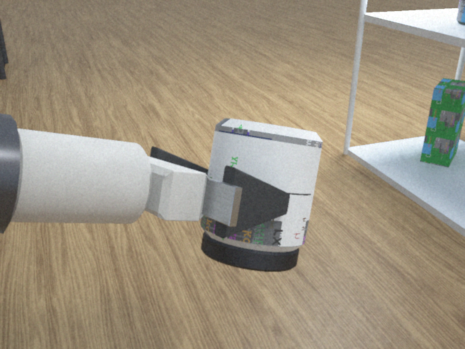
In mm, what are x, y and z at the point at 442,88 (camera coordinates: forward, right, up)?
(965, 408, 168)

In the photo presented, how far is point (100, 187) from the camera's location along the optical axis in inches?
10.90

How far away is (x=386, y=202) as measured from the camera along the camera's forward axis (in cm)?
90.4

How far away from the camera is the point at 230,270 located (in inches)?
28.26

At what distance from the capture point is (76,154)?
0.272 meters

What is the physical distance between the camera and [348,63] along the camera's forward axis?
6.111 ft

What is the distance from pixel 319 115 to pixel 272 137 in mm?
1027

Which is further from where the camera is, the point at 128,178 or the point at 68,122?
the point at 68,122

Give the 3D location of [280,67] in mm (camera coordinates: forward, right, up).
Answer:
(1804, 176, 390)

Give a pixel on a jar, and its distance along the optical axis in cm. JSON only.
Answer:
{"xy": [277, 167], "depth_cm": 33.9}

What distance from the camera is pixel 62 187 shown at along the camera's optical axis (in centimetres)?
26.4

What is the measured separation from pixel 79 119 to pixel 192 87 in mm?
407

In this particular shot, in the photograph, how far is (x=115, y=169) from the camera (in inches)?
11.15

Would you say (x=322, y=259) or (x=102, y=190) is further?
(x=322, y=259)

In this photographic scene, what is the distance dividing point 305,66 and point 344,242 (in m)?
1.150

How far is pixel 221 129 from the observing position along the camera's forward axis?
0.357 m

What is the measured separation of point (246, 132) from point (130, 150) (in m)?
0.084

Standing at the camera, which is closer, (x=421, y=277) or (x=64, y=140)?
(x=64, y=140)
